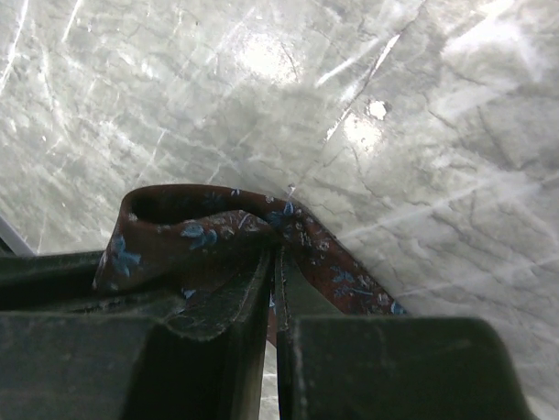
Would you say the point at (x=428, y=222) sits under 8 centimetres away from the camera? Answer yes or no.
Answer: no
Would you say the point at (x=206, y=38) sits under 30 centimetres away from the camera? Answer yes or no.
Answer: yes
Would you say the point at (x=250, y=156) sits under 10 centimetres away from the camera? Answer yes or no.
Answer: no
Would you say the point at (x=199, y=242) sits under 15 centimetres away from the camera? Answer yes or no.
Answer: yes
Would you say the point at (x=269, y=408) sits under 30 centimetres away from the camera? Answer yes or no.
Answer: yes
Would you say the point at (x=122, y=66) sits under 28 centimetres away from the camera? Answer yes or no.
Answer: yes
